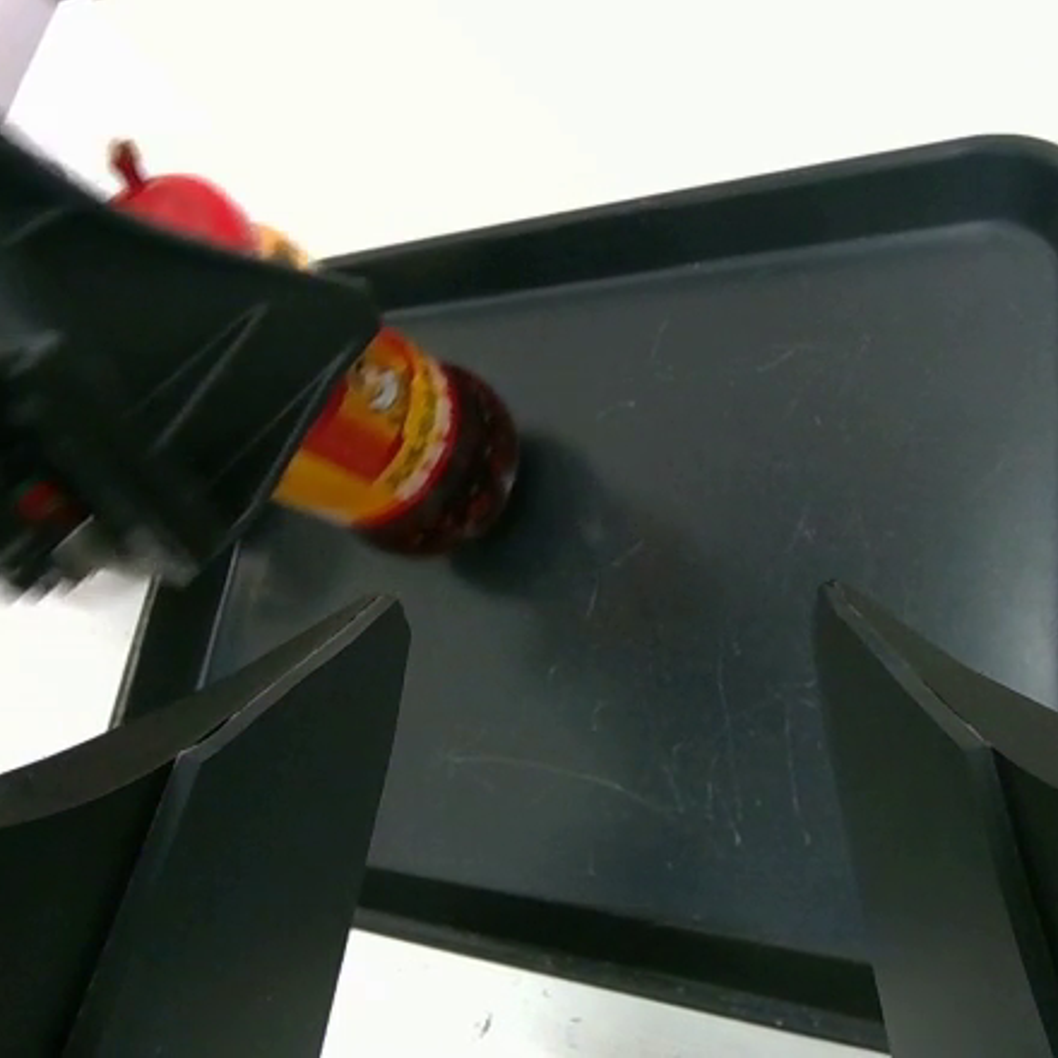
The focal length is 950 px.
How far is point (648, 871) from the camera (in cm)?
26.6
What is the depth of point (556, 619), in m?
0.31
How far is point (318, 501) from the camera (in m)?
0.26
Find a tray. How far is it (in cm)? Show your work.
Pixel: (787, 383)
Edges: (611, 208), (641, 991)
Size in pixels = sqrt((641 - 611)**2 + (991 - 208)**2) = 784 px
True size ~ 24.0 cm
Depth = focal length * true size / size in pixels = 950 * 24.0 / 784 = 29.1 cm
